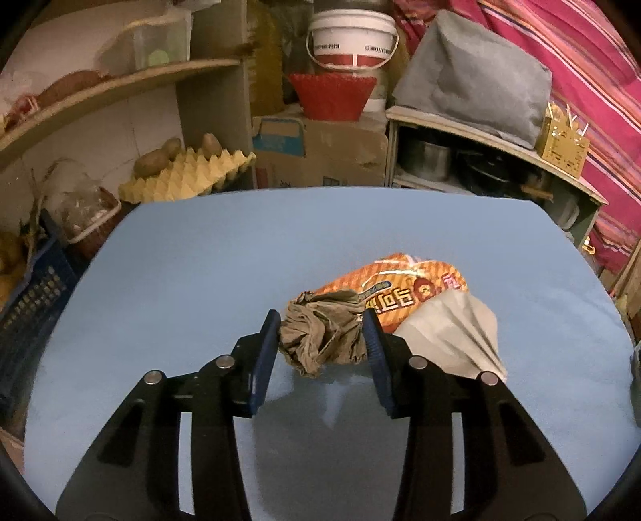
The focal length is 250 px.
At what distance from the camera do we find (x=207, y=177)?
0.498 metres

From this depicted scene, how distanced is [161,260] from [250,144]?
1.565 feet

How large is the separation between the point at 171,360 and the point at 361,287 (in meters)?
0.156

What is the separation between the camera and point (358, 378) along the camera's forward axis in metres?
0.145

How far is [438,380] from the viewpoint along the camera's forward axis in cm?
6.4

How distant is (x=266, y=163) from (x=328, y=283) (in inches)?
21.19

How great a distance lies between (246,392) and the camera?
0.216 ft

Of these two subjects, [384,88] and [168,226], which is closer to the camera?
[168,226]

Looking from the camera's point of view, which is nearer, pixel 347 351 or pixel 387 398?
pixel 387 398

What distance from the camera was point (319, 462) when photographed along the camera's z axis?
104 millimetres

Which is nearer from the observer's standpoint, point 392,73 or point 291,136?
point 291,136

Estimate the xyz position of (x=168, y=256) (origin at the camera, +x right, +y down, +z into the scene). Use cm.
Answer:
(-16.1, 0.1, 22.9)

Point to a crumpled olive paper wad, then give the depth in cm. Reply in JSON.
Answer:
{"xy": [323, 341], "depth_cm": 11.6}

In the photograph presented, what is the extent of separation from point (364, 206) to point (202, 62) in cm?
45.1

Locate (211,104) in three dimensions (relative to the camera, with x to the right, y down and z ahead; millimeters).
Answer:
(-299, -413, 539)

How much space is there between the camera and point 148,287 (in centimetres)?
19.8

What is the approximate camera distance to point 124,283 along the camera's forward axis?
20.0cm

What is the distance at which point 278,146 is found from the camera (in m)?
0.590
